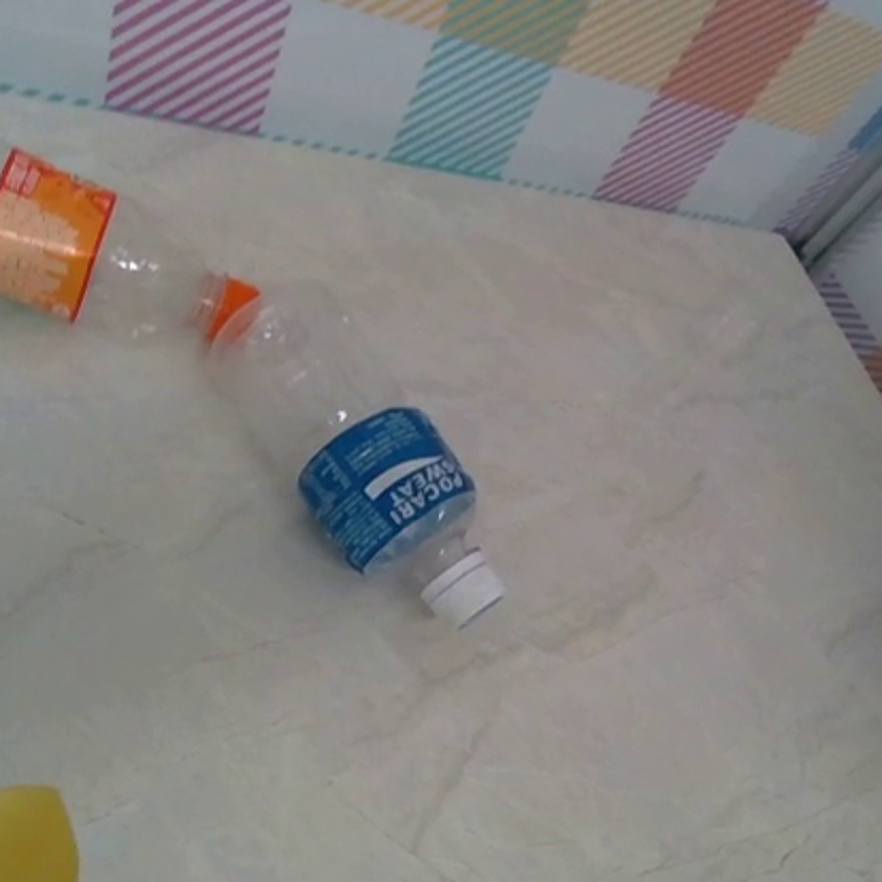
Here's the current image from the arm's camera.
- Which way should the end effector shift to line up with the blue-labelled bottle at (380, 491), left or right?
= left
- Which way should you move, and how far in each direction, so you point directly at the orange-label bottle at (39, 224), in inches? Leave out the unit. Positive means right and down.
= [-6.9, -1.2]
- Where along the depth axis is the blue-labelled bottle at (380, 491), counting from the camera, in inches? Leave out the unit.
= 13.1
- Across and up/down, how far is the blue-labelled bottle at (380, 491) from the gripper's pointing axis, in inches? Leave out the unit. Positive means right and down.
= [-1.6, 2.6]
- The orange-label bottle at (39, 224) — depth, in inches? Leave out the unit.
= 12.9
